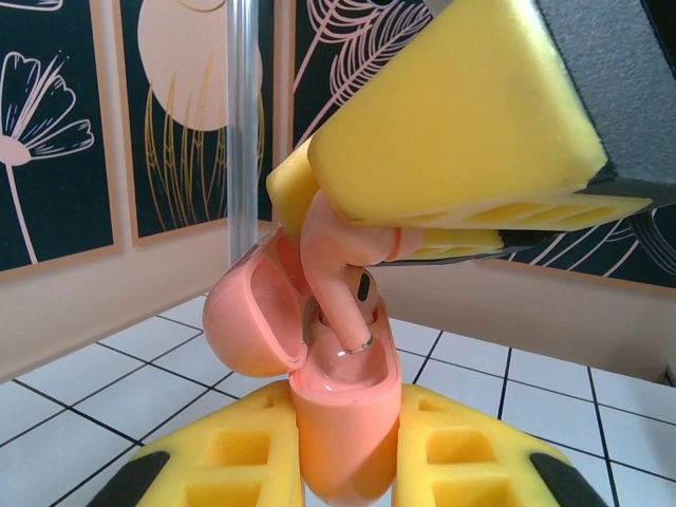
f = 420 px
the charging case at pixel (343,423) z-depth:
7.0 centimetres
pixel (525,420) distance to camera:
44.8 centimetres
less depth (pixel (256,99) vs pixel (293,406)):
Pixel (293,406)
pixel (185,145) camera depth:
69.2 centimetres
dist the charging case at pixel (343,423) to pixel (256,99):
78.3 centimetres
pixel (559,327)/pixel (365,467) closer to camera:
Pixel (365,467)
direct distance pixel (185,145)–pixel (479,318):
56.4 centimetres
